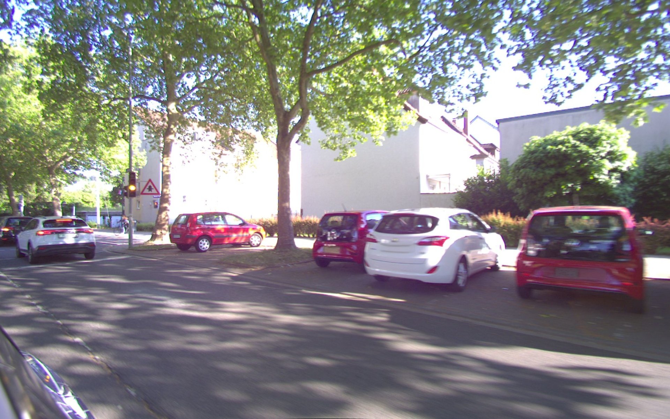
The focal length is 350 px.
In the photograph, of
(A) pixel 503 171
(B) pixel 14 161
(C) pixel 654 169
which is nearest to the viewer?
(C) pixel 654 169

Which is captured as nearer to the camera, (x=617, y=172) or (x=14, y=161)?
(x=617, y=172)

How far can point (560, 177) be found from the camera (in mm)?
13382

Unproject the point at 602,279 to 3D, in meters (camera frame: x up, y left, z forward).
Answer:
(-0.96, -3.81, 4.86)

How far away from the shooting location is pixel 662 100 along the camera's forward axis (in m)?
8.74

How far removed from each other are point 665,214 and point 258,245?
1579 centimetres

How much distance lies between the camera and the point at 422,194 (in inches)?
856

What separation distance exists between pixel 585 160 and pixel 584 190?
116 centimetres

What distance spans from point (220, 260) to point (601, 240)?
945 centimetres

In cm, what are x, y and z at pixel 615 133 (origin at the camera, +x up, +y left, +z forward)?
(260, -1021, 1247)

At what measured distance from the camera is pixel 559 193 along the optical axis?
13.8 metres

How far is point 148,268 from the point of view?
9.85 meters

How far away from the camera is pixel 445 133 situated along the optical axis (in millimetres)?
24622

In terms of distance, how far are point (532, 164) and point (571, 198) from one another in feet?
6.48

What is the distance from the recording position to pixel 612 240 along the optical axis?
4.74 meters

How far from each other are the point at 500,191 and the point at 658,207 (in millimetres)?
5901

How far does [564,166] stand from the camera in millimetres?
13377

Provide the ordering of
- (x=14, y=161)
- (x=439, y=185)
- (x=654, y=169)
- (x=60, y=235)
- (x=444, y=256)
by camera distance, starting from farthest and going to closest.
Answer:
(x=14, y=161) > (x=439, y=185) > (x=654, y=169) > (x=60, y=235) > (x=444, y=256)

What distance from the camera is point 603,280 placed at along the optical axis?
4.73 meters

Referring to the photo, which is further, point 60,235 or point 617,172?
point 617,172

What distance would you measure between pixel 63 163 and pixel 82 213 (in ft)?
105

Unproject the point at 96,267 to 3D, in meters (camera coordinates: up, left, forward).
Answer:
(-1.66, 6.71, 10.01)

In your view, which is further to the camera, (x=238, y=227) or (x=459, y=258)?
(x=238, y=227)
